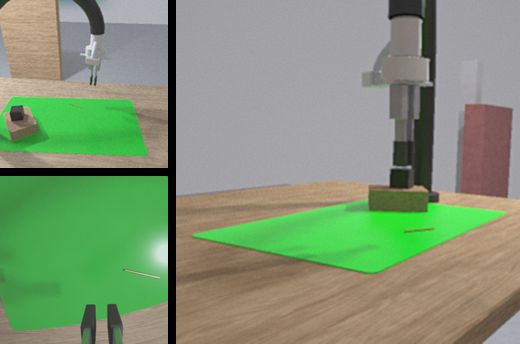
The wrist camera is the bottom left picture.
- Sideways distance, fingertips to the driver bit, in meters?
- right: 0.067 m
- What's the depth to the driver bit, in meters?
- roughly 0.234 m
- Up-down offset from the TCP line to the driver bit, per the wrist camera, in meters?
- up: 0.020 m
